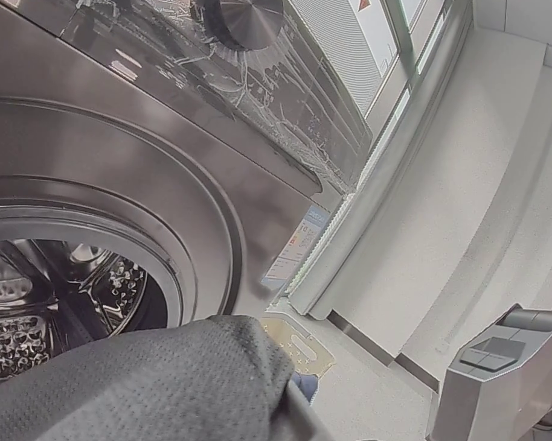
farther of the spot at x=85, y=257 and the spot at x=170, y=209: The spot at x=85, y=257.
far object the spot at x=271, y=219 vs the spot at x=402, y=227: The spot at x=402, y=227.
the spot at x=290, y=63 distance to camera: 23cm.
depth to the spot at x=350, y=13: 143cm.
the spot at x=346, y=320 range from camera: 246cm.
